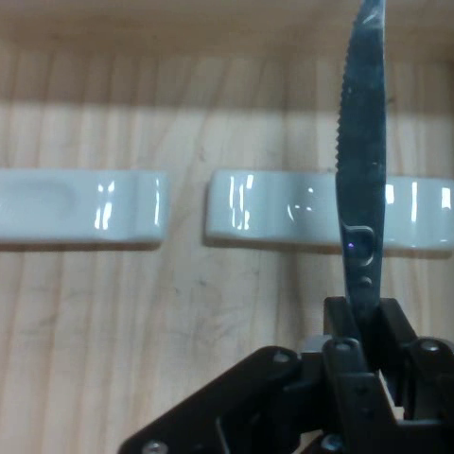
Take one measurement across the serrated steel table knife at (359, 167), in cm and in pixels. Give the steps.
Real size: about 1.4 cm
Endpoints: (337, 167), (385, 167)
Apparent size = 385 - 337 = 48 px
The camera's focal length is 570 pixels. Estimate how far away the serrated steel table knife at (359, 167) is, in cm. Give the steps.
Distance from the camera = focal length * real size / apparent size = 570 * 1.4 / 48 = 16.6 cm
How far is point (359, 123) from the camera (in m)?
0.167
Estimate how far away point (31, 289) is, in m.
0.262
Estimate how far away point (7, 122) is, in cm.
28.3
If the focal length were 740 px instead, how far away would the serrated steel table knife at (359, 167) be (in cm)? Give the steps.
Distance from the camera = focal length * real size / apparent size = 740 * 1.4 / 48 = 21.6 cm
